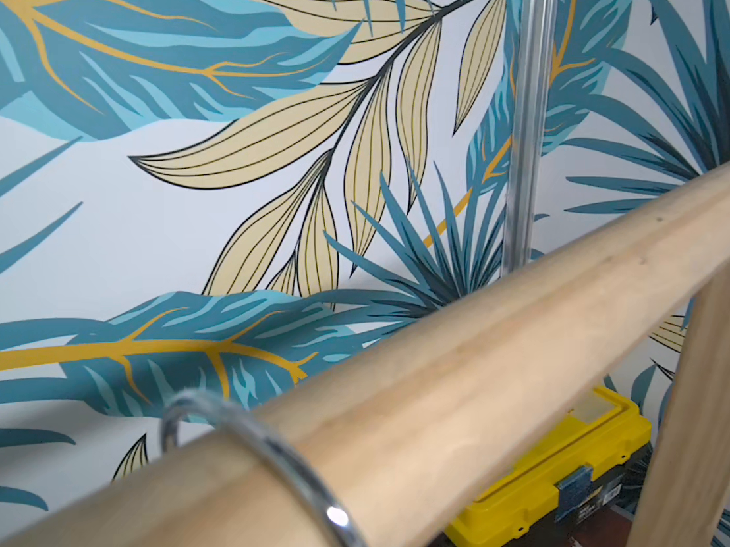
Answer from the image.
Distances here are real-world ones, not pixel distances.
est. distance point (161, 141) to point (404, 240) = 33.3 centimetres
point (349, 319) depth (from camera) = 57.0 centimetres
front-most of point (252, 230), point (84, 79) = point (84, 79)
